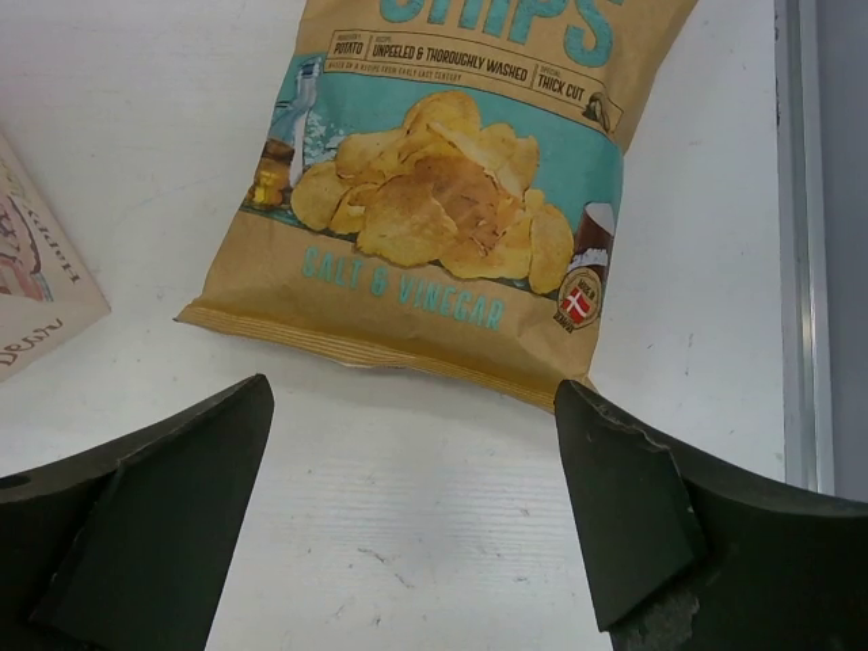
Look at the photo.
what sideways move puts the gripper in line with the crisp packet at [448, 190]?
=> 1.1cm right
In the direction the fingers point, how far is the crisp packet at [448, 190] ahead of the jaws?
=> ~11.3cm
